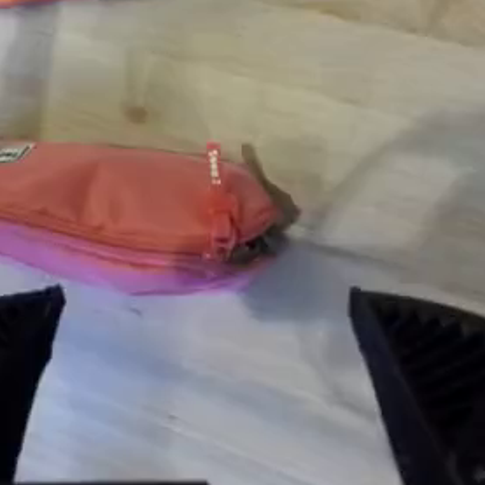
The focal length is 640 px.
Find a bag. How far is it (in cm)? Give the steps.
Position in the image: (98, 202)
Endpoints: (97, 284), (99, 145)
Size in the image = √((99 - 97)² + (284 - 145)²) = 139 px
Physical size ≈ 7.9 cm
Distance = focal length · physical size / size in the image = 640 · 7.9 / 139 = 36.4 cm
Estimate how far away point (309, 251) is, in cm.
39.6
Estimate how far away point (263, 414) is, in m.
0.42
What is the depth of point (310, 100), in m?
0.39
